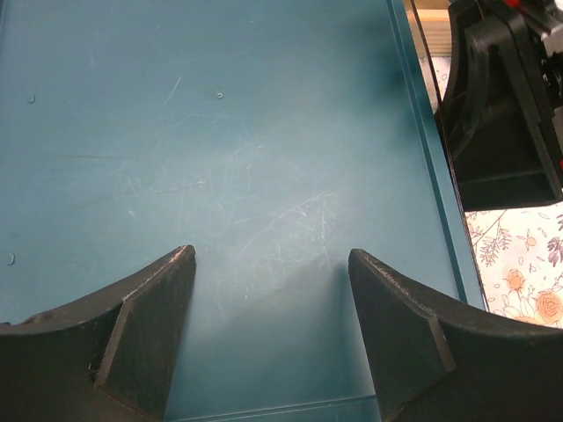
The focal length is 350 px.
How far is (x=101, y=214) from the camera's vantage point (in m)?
0.152

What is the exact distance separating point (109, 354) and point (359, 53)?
0.186m

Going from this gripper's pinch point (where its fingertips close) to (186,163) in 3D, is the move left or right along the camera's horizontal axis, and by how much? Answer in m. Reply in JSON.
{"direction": "left", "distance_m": 0.040}

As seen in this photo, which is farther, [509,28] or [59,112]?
[59,112]

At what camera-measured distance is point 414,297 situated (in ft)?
0.295

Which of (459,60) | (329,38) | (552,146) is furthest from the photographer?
(329,38)

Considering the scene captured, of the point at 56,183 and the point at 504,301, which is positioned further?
the point at 504,301

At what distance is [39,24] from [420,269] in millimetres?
229

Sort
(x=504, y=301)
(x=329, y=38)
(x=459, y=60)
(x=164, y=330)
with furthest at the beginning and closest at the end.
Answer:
(x=504, y=301)
(x=329, y=38)
(x=459, y=60)
(x=164, y=330)

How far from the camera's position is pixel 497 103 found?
0.478 ft

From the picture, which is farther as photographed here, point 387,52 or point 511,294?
point 511,294

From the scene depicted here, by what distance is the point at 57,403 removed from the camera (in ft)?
0.204

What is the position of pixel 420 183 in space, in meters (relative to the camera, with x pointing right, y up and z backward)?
(0.072, 0.015, -0.171)

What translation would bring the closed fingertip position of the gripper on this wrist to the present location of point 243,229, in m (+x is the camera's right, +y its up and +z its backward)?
(-0.013, 0.011, -0.007)

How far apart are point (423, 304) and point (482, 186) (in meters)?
0.130

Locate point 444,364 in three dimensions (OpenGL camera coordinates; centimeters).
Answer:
(3.3, -2.9, -6.7)

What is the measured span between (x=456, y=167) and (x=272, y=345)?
0.131m

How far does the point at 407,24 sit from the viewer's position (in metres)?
0.197

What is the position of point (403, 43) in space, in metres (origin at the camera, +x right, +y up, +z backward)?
(0.072, 0.096, -0.192)

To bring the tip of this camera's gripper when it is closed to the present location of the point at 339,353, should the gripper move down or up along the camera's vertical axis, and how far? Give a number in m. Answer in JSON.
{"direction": "down", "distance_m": 0.041}

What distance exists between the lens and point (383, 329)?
0.348 ft

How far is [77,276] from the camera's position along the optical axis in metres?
0.144

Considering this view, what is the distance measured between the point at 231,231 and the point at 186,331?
0.150 feet

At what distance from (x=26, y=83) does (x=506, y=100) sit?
0.222m

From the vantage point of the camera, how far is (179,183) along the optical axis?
16.0 centimetres

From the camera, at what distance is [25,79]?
168 mm

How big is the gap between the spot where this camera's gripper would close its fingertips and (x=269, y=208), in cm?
2.3
